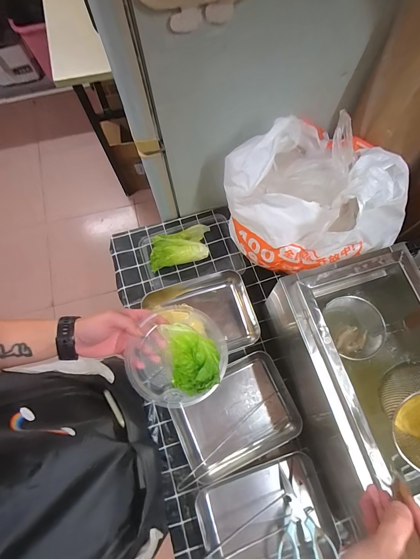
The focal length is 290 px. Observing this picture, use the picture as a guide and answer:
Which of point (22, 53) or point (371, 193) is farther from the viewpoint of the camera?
point (22, 53)

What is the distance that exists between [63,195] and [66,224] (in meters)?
0.158

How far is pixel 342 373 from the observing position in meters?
0.436

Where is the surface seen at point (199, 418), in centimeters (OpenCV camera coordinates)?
(-2.1, 31.7, 65.0)

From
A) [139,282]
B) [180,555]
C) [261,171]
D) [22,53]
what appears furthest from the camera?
[22,53]

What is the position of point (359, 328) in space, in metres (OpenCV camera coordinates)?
(0.303, 0.101, 0.564)

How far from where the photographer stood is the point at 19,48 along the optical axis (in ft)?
6.260

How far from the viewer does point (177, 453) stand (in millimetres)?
632

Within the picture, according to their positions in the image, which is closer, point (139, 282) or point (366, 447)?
point (366, 447)

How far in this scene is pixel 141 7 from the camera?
0.393 meters

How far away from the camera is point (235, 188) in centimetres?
57.4

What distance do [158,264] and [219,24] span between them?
1.620 feet

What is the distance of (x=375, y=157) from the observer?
1.566ft

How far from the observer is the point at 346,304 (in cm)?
56.8

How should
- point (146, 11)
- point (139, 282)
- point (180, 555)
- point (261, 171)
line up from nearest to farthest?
point (146, 11)
point (261, 171)
point (180, 555)
point (139, 282)

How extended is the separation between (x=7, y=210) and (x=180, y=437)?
1.737 metres

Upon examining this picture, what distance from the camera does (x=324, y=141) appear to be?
2.146 ft

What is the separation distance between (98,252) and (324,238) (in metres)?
1.568

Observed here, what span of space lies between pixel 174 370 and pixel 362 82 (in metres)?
0.654

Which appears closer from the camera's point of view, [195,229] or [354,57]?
[354,57]

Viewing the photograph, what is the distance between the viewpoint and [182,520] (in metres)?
0.583

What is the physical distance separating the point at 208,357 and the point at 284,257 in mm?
269

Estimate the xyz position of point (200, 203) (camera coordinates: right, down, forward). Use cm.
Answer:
(-2.2, -20.6, 81.2)
